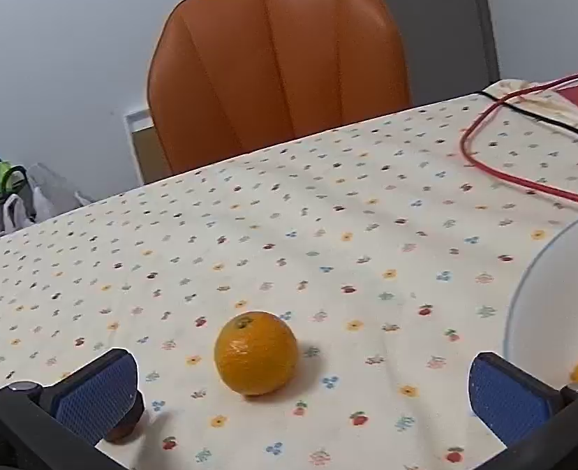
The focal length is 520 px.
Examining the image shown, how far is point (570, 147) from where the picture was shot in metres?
0.348

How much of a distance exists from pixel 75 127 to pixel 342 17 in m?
1.383

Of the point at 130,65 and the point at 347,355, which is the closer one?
the point at 347,355

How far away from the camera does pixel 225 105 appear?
985 millimetres

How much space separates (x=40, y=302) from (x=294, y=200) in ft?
0.727

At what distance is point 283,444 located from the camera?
213mm

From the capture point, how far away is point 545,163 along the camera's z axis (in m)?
0.346

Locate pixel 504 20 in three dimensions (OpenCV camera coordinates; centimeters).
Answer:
(74.8, -74.8, 160.0)

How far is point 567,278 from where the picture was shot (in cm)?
20.0

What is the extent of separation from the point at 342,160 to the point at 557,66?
1.230 metres

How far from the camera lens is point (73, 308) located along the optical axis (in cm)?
36.3

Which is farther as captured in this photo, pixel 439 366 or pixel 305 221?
pixel 305 221

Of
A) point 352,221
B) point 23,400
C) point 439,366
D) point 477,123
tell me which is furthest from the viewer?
point 477,123

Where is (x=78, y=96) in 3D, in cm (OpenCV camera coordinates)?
(-81.0, -53.0, 183.8)

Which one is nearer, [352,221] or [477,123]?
[352,221]

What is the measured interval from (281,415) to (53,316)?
8.73 inches

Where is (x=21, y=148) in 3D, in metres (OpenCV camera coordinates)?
(-1.099, -0.351, 1.918)

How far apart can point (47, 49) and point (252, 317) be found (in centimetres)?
190.0

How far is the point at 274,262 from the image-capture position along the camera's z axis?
333mm

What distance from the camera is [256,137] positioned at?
1011mm

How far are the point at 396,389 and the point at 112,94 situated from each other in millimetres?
1873

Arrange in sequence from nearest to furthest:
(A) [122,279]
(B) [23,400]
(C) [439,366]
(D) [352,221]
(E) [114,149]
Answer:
(B) [23,400] → (C) [439,366] → (D) [352,221] → (A) [122,279] → (E) [114,149]

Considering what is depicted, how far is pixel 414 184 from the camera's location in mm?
374
